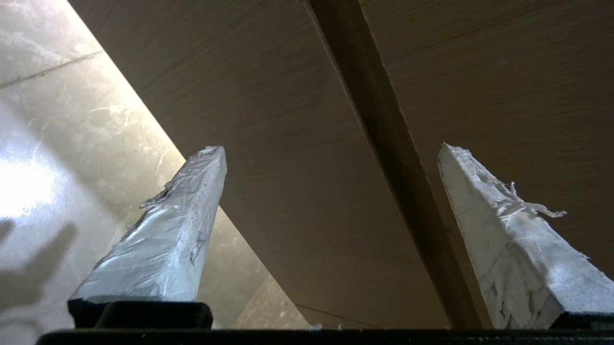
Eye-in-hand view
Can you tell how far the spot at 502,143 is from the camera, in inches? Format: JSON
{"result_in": 6.4}
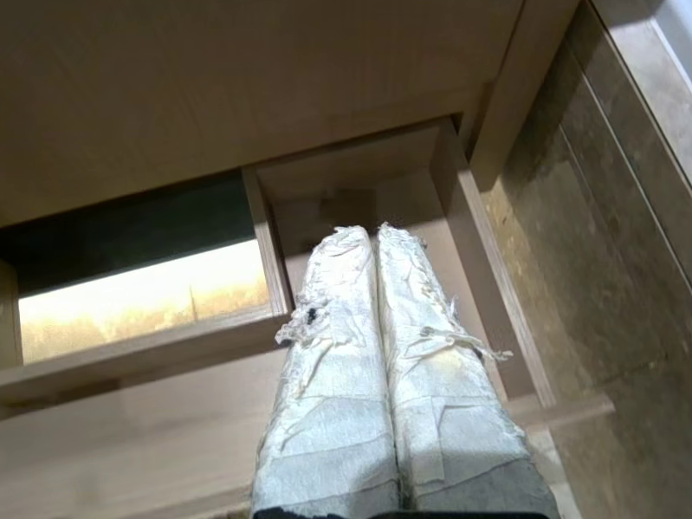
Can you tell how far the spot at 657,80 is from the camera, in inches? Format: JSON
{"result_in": 19.7}
